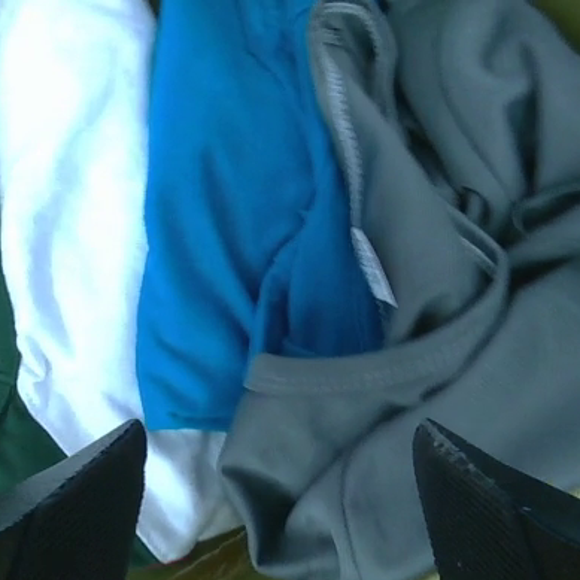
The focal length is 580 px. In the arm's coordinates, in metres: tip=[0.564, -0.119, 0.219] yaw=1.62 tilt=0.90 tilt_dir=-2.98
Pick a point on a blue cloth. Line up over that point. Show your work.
Blue cloth: at (252, 272)
Spot straight below the gripper: (298, 420)
Offset right in the image ≈ -0.018 m
Offset up in the image ≈ 0.052 m
Image right, in the arm's axes = (cos(yaw), sin(yaw)) = (cos(1.62), sin(1.62)) = (-0.049, 0.999)
Image up, in the arm's axes = (-sin(yaw), cos(yaw)) = (-0.999, -0.049)
Move = offset right × image right + offset up × image up = -0.018 × (-0.049, 0.999) + 0.052 × (-0.999, -0.049) = (-0.051, -0.021) m
New position = tip + move = (0.564, -0.119) + (-0.051, -0.021) = (0.513, -0.140) m
Distance to move = √((-0.051)² + (-0.021)²) = 0.055 m
Lined up already (within 0.02 m)? 0.055 ≥ 0.02, so no
